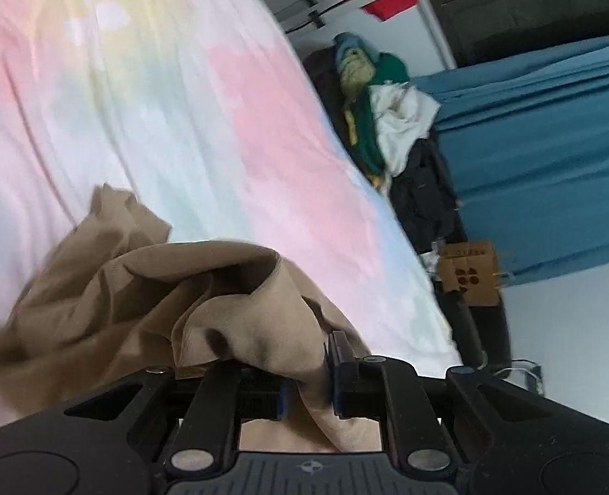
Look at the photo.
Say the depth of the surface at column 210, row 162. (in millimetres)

360 mm

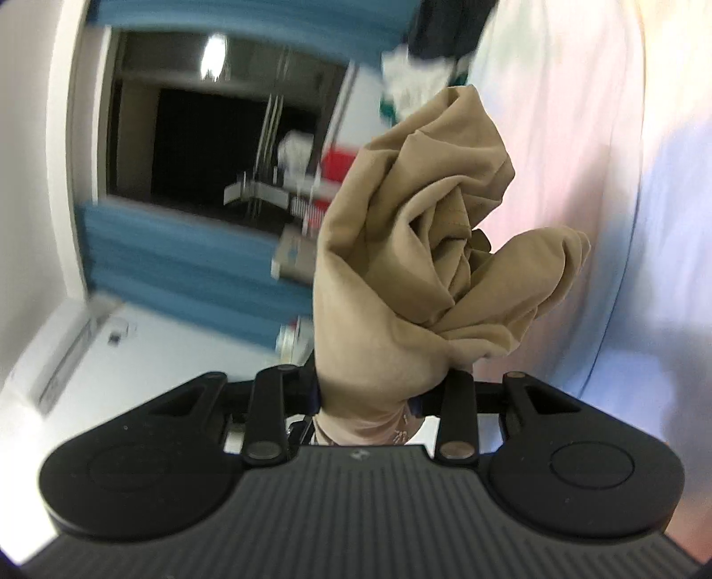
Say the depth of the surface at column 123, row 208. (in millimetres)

1734 mm

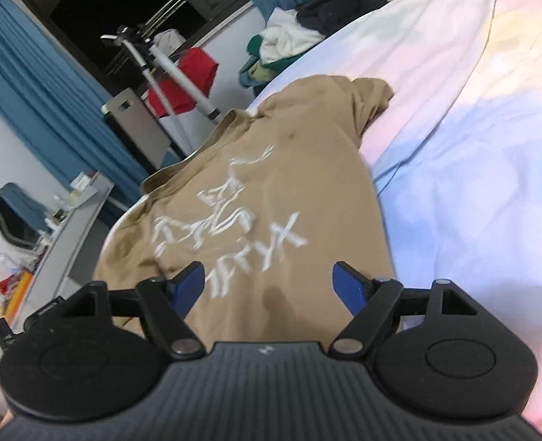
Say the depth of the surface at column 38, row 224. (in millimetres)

1449 mm

